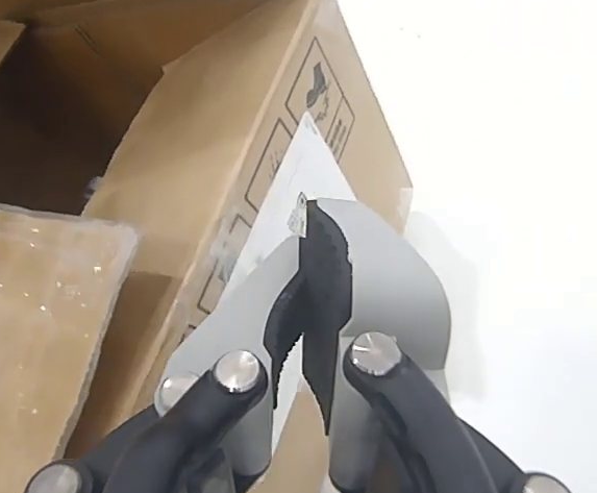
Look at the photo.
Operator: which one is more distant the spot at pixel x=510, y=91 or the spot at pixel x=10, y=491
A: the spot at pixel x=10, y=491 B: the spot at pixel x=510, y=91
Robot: B
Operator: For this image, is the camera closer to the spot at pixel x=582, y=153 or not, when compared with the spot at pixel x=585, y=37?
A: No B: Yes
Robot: B
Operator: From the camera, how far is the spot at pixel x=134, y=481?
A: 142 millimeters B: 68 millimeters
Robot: B
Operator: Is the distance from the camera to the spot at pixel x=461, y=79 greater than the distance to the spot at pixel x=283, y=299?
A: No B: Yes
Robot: B
